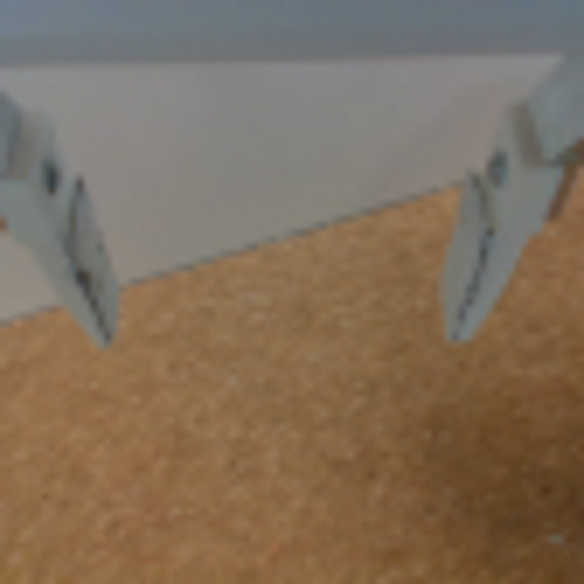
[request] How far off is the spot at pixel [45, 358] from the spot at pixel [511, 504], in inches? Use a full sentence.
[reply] Taking depth into account, the spot at pixel [511, 504] and the spot at pixel [45, 358] are 9.3 in apart.
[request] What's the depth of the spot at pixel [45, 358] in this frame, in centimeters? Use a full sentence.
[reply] From where the picture was taken, the spot at pixel [45, 358] is about 37.7 cm away.
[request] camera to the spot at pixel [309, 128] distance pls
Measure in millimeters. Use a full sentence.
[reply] Along the camera's viewing axis, the spot at pixel [309, 128] is 356 mm out.
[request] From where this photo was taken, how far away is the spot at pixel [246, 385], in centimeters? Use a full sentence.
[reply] The spot at pixel [246, 385] lies at roughly 34.0 cm from the camera.
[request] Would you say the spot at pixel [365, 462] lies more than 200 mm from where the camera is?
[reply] yes
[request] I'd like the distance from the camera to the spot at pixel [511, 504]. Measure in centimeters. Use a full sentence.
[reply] In this image, the depth of the spot at pixel [511, 504] is roughly 28.9 cm.
